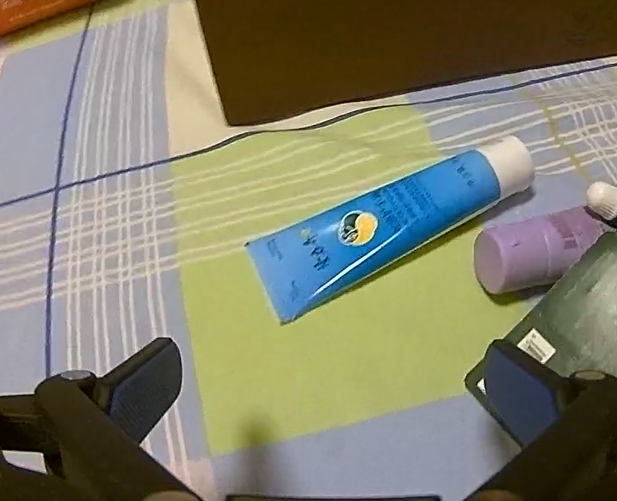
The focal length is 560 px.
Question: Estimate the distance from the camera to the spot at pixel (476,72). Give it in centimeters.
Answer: about 31.3cm

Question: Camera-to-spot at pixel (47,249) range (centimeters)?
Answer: about 27.6cm

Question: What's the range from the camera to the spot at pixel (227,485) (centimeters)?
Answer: about 20.1cm

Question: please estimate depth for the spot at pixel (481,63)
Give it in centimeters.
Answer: about 30.8cm

